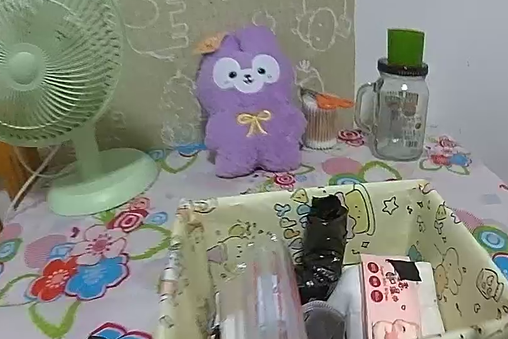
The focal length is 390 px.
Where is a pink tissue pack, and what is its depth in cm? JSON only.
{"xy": [395, 306], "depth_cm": 24.1}
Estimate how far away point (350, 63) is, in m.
0.589
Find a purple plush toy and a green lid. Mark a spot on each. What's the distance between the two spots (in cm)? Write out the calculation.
Purple plush toy: at (250, 103), depth ≈ 48.8 cm
Green lid: at (405, 47), depth ≈ 45.7 cm
Gap across the image ≈ 21.7 cm
Depth gap = 48.8 - 45.7 = 3.1 cm
Straight-line distance = √(gap across the image² + depth gap²) = √(21.7² + 3.1²) = 21.9 cm
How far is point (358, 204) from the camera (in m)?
0.293
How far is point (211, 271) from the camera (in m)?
0.309
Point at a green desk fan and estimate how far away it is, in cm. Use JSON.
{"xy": [40, 71], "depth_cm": 31.7}
